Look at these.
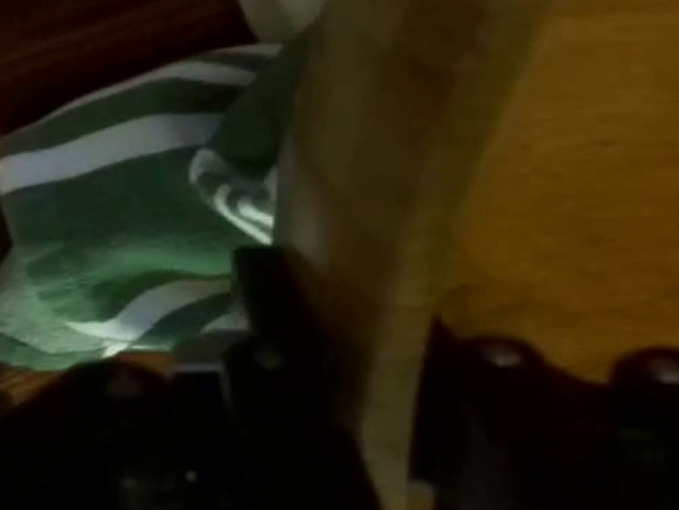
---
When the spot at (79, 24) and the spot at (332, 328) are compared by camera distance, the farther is the spot at (79, 24).
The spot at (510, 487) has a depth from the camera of 4.1 inches.
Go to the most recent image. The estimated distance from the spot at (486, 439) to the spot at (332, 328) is 1.3 inches.
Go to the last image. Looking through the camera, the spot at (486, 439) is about 4.5 inches away.
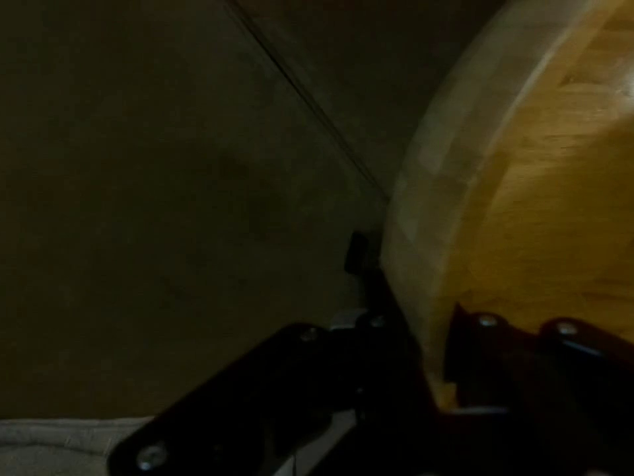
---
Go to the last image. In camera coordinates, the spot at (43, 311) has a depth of 15.0 inches.
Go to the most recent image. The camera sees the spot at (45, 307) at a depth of 15.0 inches.
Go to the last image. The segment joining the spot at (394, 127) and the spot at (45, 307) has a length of 12.8 inches.
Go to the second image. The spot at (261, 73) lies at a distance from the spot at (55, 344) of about 10.8 inches.
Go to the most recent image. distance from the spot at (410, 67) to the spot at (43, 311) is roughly 14.1 inches
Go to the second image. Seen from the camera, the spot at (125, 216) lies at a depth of 14.9 inches.
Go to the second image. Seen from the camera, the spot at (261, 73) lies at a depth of 14.6 inches.
